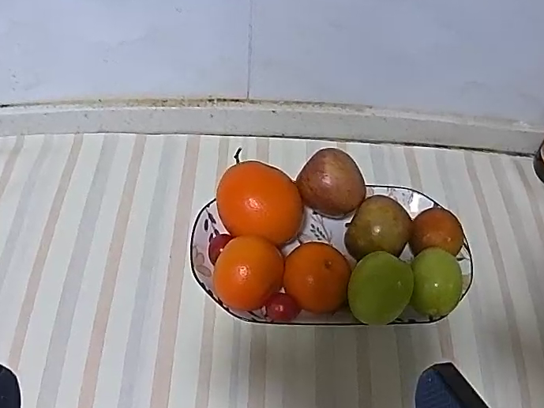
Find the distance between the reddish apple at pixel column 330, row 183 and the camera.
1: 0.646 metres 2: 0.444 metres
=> 2: 0.444 metres
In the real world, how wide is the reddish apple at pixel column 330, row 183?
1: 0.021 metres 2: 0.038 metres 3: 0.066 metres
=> 3: 0.066 metres
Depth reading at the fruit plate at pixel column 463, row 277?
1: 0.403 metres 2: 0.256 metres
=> 1: 0.403 metres
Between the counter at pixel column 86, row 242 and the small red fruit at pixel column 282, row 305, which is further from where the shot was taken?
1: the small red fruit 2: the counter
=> 2: the counter
